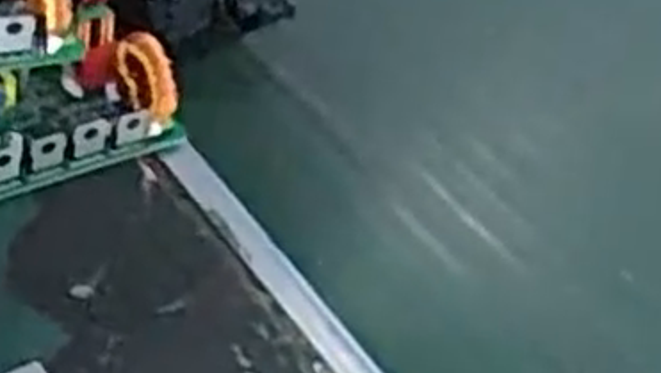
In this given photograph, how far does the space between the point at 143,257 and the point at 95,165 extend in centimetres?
5.5

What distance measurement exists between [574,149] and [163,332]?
3.007 ft

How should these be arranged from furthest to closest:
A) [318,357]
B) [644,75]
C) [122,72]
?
[644,75], [122,72], [318,357]

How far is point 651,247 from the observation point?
1.274 metres

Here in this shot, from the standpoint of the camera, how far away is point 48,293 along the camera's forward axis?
46.6cm

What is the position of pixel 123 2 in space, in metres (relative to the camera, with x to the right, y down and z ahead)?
(-0.102, -0.091, 0.597)

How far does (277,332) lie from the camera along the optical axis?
464 millimetres

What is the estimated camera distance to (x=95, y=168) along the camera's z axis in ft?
1.705

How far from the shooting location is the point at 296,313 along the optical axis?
47.8 centimetres

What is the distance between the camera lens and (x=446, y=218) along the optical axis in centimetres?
127.5

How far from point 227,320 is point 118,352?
0.044 meters

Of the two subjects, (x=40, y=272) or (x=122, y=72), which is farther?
(x=122, y=72)

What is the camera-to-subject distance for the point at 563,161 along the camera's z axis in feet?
4.274

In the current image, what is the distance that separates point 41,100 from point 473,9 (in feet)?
2.910

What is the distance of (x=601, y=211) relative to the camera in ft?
4.260

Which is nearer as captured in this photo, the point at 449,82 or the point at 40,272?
the point at 40,272

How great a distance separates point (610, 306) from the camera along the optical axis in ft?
4.317

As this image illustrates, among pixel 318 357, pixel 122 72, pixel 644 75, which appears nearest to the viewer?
pixel 318 357

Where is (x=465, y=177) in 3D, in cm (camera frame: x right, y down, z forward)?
(13.4, -0.9, 125.0)

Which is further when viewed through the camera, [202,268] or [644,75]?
[644,75]

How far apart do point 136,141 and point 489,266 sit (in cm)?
83.1

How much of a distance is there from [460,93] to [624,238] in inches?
8.88

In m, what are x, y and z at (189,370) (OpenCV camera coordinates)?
(-0.051, 0.067, 0.444)
